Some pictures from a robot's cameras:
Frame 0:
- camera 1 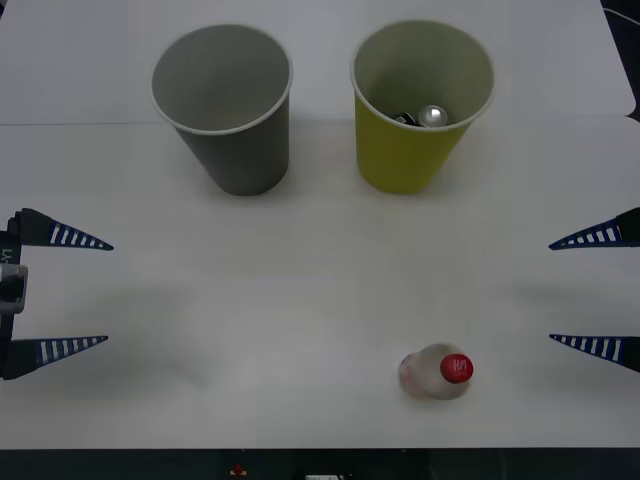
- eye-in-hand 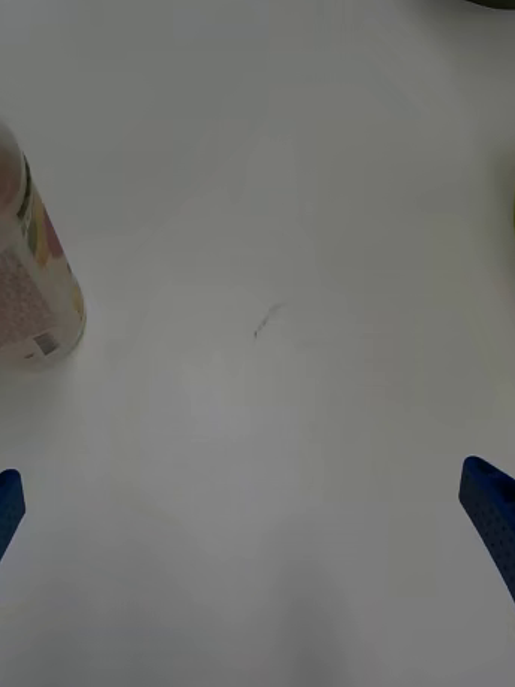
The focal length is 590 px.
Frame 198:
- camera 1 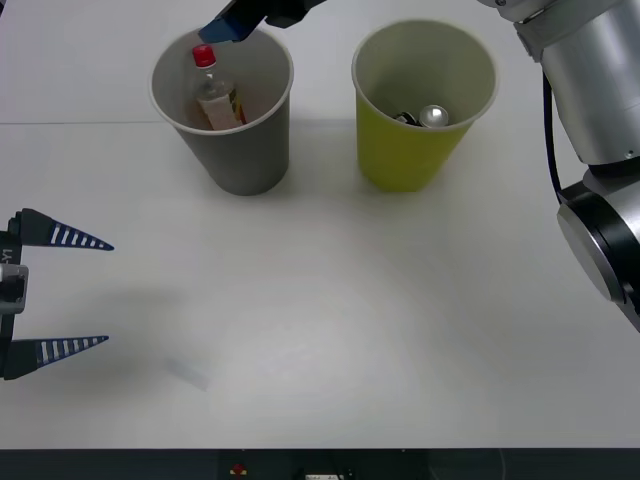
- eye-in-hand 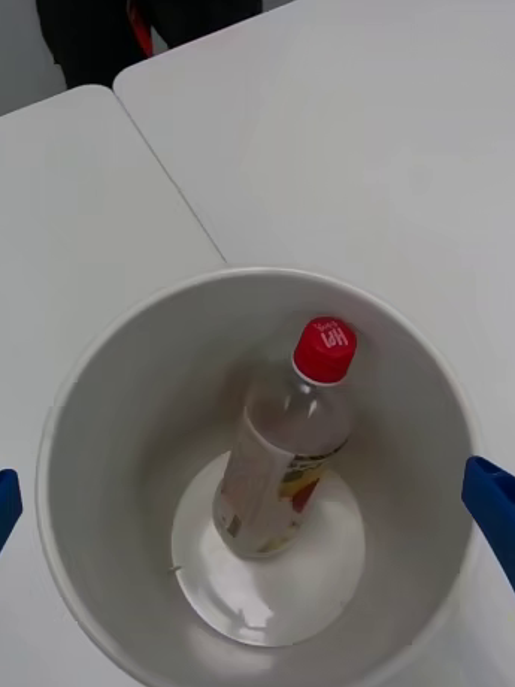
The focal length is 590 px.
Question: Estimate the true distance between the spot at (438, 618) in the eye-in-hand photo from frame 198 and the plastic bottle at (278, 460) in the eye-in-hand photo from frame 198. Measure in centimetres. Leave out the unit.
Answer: 11.2

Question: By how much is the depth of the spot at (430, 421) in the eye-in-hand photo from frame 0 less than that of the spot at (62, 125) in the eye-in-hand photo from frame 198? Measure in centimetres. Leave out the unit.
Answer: 35.4

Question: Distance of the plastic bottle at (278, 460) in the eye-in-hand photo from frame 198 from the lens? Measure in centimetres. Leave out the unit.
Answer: 32.1

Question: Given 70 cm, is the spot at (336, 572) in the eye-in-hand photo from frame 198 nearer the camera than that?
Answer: Yes

